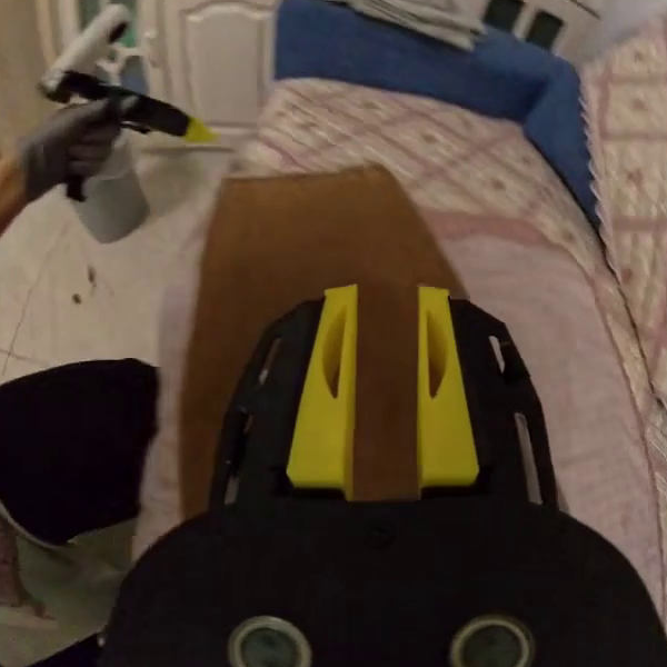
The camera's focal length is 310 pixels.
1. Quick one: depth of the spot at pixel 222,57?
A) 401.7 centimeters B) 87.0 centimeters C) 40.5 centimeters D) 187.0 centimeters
B
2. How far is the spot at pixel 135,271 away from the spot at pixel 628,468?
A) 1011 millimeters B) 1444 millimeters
B
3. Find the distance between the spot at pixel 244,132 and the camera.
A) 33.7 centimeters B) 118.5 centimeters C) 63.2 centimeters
B
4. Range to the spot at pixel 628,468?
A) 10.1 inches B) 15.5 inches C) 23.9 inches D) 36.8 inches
A
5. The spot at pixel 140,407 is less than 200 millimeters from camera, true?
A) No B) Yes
A
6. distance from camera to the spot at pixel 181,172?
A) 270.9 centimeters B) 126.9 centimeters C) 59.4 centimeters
B
